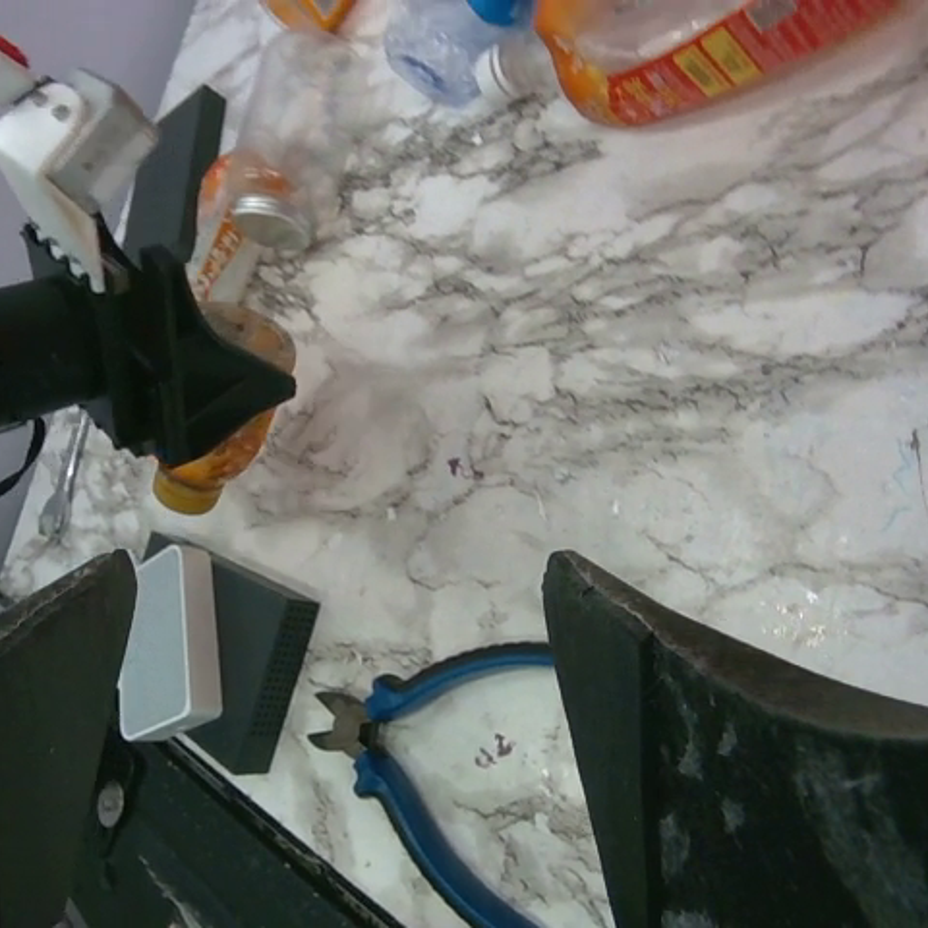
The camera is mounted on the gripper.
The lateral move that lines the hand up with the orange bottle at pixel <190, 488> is 3.6 inches left.
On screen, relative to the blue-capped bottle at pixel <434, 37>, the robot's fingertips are lower.
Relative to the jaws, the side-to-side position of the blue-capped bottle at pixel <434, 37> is 1.8 inches right.
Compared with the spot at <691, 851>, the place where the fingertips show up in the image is higher.
